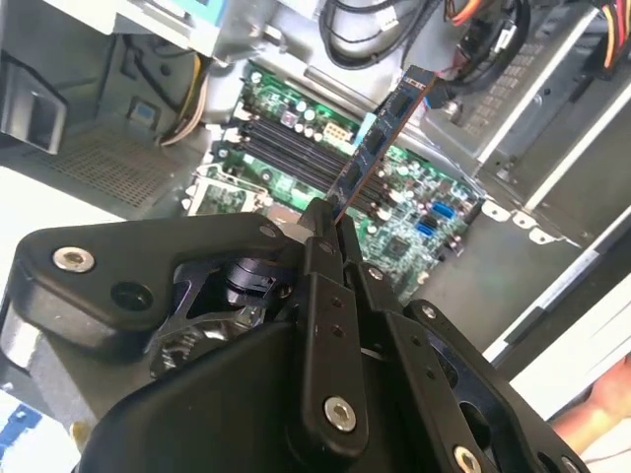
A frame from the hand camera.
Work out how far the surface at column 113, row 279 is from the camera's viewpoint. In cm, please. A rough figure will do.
Approximately 7 centimeters
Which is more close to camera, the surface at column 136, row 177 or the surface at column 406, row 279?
The surface at column 136, row 177
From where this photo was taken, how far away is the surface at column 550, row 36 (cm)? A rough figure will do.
Approximately 21 centimeters
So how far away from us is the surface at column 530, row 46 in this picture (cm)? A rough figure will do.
Approximately 22 centimeters
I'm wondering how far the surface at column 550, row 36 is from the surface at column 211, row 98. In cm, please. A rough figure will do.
Approximately 25 centimeters
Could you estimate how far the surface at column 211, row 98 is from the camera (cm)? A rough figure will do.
Approximately 34 centimeters
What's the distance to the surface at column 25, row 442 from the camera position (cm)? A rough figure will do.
Approximately 35 centimeters
